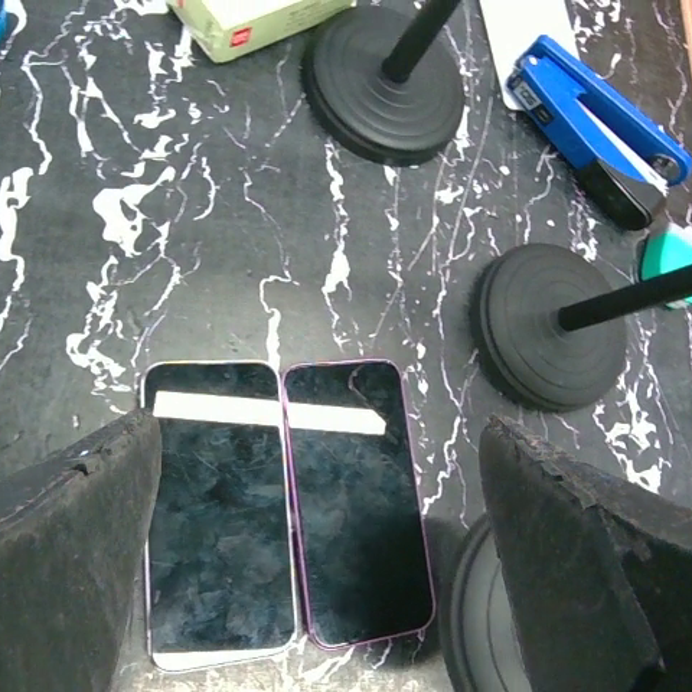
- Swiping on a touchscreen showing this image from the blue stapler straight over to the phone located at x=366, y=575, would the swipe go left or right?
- left
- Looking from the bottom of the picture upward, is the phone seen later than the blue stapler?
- no
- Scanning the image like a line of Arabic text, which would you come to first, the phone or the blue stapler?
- the blue stapler
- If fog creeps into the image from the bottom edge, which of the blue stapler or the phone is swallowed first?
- the phone
